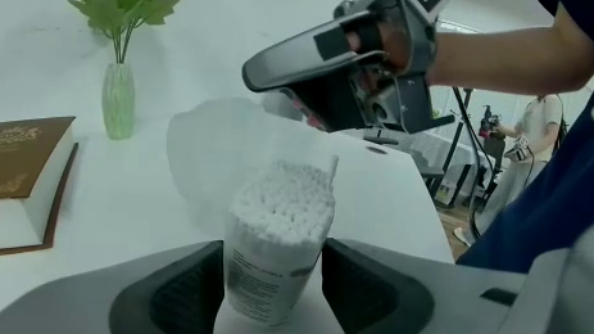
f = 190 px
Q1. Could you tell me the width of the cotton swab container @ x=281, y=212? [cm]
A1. 3.8 centimetres

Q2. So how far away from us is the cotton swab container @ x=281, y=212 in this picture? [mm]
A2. 74 millimetres

